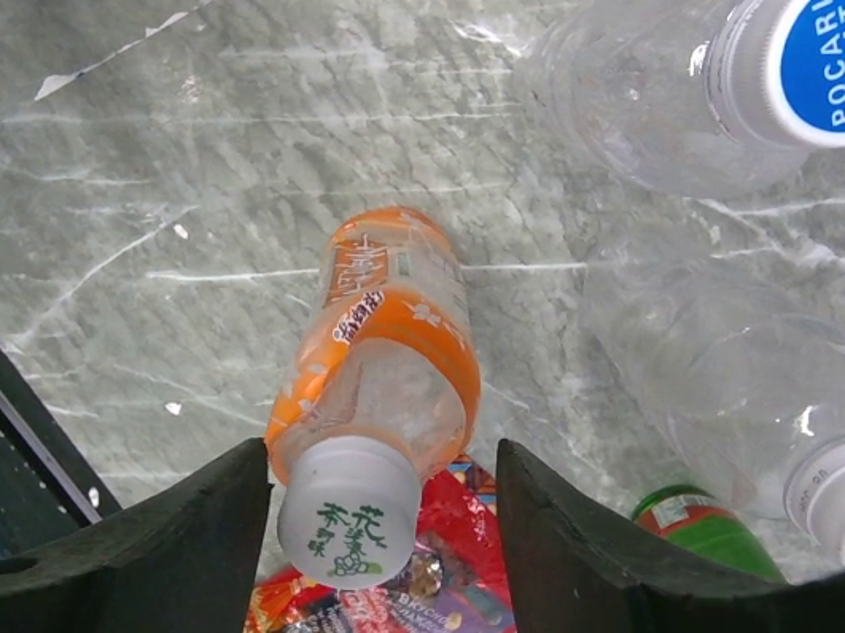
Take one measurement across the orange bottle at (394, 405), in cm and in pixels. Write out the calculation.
Physical size ≈ 5.2 cm
Edges: (292, 370), (471, 432)
Size in the image = √((471 - 292)² + (432 - 370)²) = 189 px
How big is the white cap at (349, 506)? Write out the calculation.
Physical size ≈ 3.4 cm
Edges: (338, 587), (360, 436)
Size in the image = √((360 - 338)² + (587 - 436)²) = 153 px
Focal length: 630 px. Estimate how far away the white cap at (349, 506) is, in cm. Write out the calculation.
Depth = focal length × physical size / size in the image = 630 × 3.4 / 153 = 14.0 cm
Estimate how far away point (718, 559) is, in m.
0.328
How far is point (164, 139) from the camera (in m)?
0.308
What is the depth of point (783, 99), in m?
0.106
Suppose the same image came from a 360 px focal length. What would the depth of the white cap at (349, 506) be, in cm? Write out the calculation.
Depth = focal length × physical size / size in the image = 360 × 3.4 / 153 = 8.0 cm
